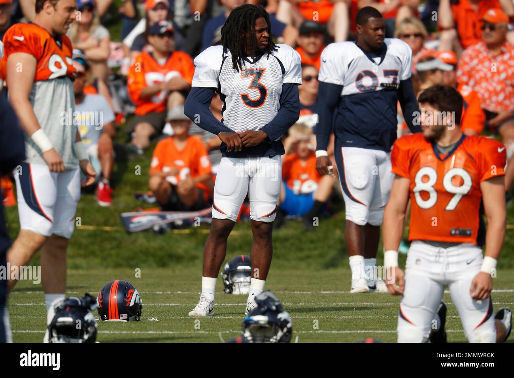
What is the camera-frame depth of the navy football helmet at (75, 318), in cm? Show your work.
Opposite edges: (47, 326), (97, 326)
Real size parallel to the image plane ≈ 27.9 cm
Size in pixels = 97 - 47 = 50 px
Focal length ≈ 860 px
Depth = focal length * real size / size in pixels = 860 * 27.9 / 50 = 479.9 cm
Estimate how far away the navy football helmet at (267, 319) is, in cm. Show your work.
Opposite edges: (267, 290), (267, 342)
Real size parallel to the image plane ≈ 28.8 cm
Size in pixels = 342 - 290 = 52 px
Depth = focal length * real size / size in pixels = 860 * 28.8 / 52 = 476.3 cm
